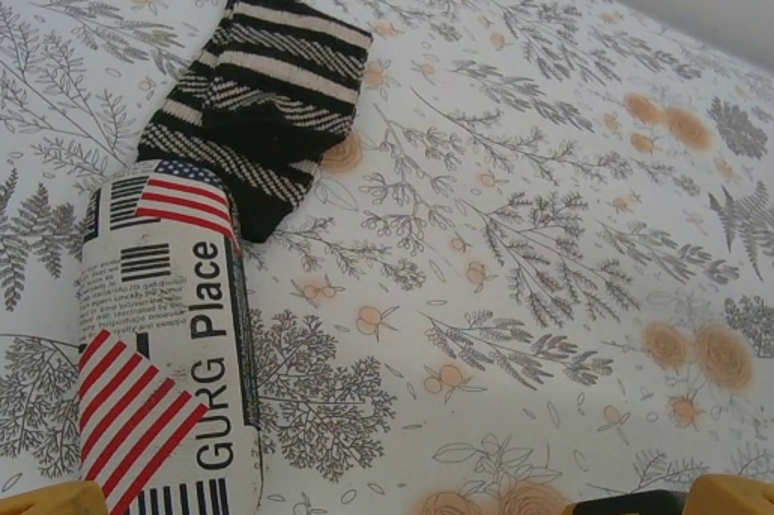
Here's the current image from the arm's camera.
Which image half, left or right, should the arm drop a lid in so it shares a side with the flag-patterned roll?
Left.
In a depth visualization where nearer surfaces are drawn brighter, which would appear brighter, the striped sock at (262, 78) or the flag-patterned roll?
The flag-patterned roll.
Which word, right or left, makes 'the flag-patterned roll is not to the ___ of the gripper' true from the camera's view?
Right.
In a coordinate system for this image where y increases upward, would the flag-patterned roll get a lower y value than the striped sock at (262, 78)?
Yes.
